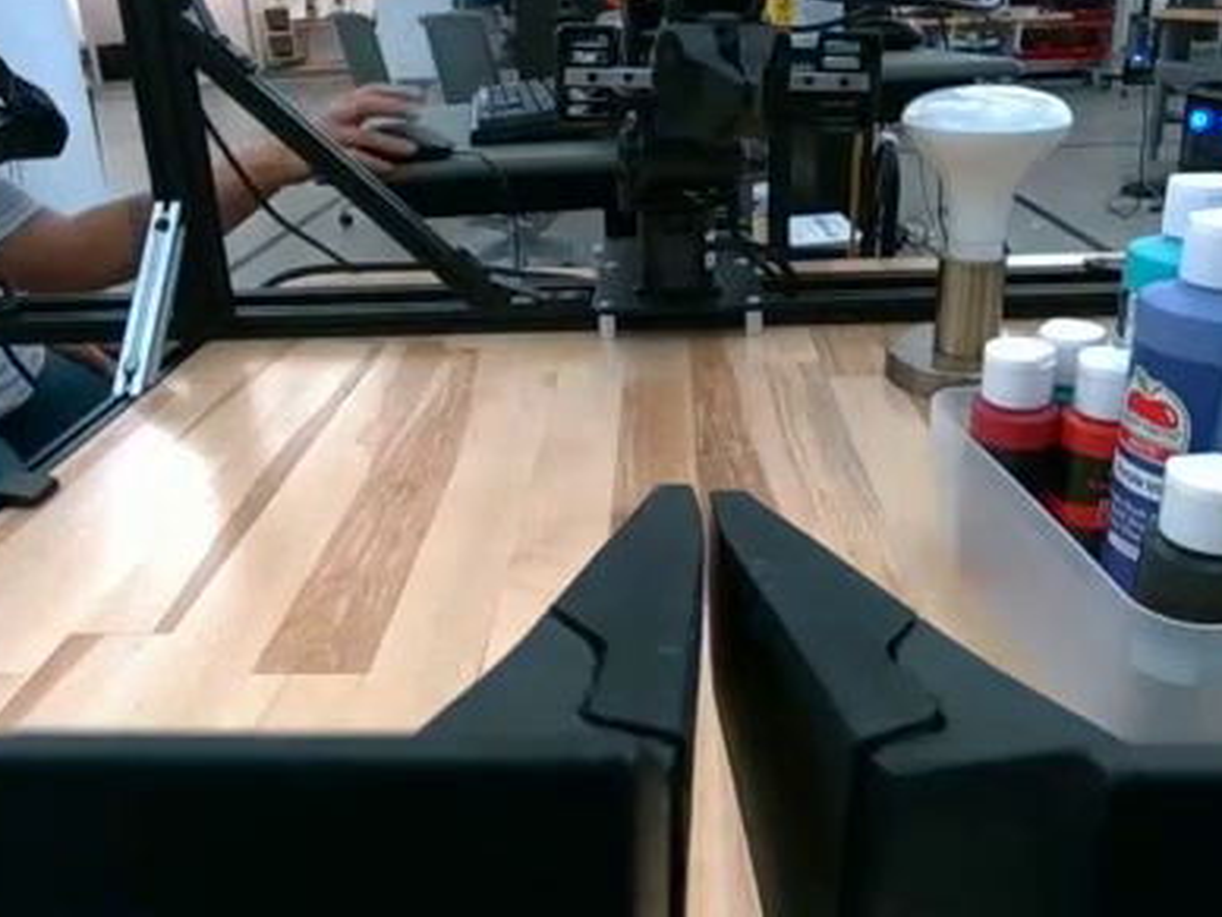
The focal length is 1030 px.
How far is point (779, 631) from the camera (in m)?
0.07
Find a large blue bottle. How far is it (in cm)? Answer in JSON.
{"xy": [1220, 322], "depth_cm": 32.5}
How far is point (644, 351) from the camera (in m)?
0.71
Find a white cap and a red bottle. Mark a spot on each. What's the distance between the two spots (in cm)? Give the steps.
White cap: at (1214, 502), depth ≈ 29.6 cm
Red bottle: at (1018, 414), depth ≈ 40.6 cm
Difference across the image ≈ 2.4 cm
Depth difference = 40.6 − 29.6 = 11.0 cm
Distance = √(difference across the image² + depth difference²) = √(2.4² + 11.0²) = 11.3 cm
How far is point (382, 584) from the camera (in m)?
0.45
